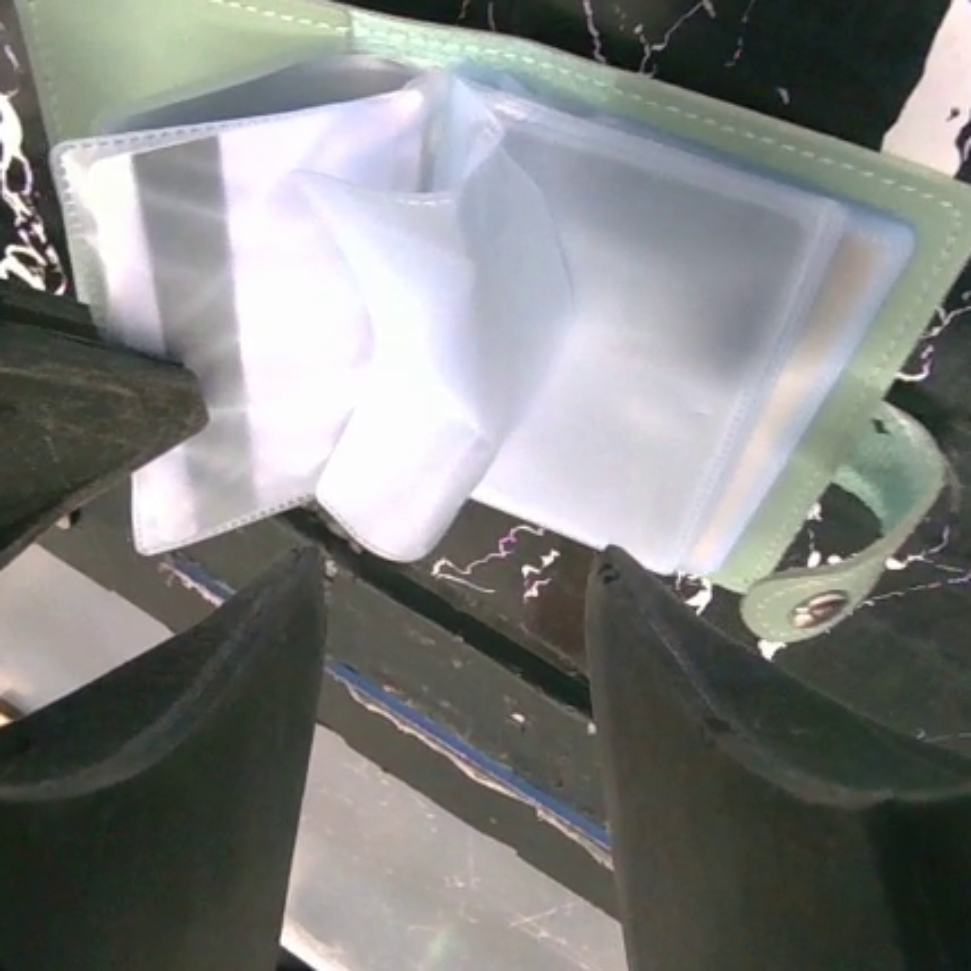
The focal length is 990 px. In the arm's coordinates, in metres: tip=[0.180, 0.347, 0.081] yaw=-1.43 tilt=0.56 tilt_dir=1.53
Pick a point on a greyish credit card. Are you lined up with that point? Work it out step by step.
Greyish credit card: at (182, 268)
Going straight down, the gripper lands at: (604, 365)
Error right in the image ~ -0.056 m
Error up in the image ~ 0.027 m
Image right, in the arm's axes = (cos(yaw), sin(yaw)) = (cos(-1.43), sin(-1.43)) = (0.140, -0.990)
Image up, in the arm's axes = (-sin(yaw), cos(yaw)) = (0.990, 0.140)
Move = error right * image right + error up * image up = -0.056 * (0.140, -0.990) + 0.027 * (0.990, 0.140) = (0.019, 0.059) m
Goal = tip + move = (0.180, 0.347) + (0.019, 0.059) = (0.199, 0.406) m
Length of the move = sqrt(0.019**2 + 0.059**2) = 0.062 m
Lined up (within 0.02 m)? 0.062 >= 0.02, so no
